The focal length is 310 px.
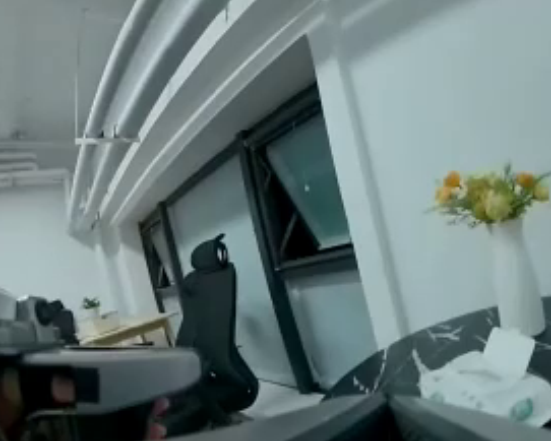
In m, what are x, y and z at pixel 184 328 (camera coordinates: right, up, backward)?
(-0.668, -0.730, -2.196)

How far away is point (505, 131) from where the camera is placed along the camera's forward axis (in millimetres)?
644

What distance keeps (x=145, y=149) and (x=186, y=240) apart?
99.4cm

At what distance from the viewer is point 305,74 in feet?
4.783

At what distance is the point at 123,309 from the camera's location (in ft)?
14.442

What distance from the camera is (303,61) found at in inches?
53.23

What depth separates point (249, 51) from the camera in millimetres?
1544

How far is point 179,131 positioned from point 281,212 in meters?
0.905

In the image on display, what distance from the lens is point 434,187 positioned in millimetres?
832

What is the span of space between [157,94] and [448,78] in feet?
5.206

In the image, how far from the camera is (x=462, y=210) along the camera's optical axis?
0.529 meters

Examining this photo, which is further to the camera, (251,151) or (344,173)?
(251,151)

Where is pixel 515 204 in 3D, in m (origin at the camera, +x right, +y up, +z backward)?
(0.420, 0.039, -0.435)

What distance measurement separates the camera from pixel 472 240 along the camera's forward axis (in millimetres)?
742

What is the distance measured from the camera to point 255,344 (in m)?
2.418

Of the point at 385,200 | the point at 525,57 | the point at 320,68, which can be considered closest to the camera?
the point at 525,57

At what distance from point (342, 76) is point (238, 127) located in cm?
104.4

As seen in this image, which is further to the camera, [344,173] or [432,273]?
[344,173]

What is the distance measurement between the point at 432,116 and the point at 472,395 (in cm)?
80.1

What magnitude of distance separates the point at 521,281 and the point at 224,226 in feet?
7.327

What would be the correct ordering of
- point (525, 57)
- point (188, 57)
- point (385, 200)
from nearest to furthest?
point (525, 57), point (385, 200), point (188, 57)

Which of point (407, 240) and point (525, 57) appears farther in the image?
point (407, 240)

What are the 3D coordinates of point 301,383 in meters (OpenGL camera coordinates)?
(0.115, -1.036, -1.852)
